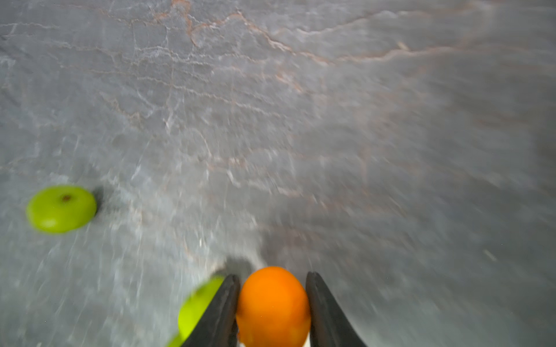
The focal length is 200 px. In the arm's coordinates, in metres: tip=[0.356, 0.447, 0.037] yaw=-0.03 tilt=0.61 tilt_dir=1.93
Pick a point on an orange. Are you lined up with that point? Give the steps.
Orange: at (272, 306)
Spot straight below the gripper: (269, 283)
Error right in the image ≈ 0.007 m
Error up in the image ≈ 0.001 m
Image right, in the arm's axes = (cos(yaw), sin(yaw)) = (cos(-0.03), sin(-0.03)) = (1.000, -0.030)
Image up, in the arm's axes = (-sin(yaw), cos(yaw)) = (0.030, 1.000)
Move = error right · image right + error up · image up = 0.007 · (1.000, -0.030) + 0.001 · (0.030, 1.000) = (0.007, 0.001) m
Goal = tip + move = (0.356, 0.447) + (0.007, 0.001) = (0.363, 0.448) m
Distance to move = √(0.007² + 0.001²) = 0.007 m
Lined up (within 0.02 m)? 0.007 < 0.02, so yes
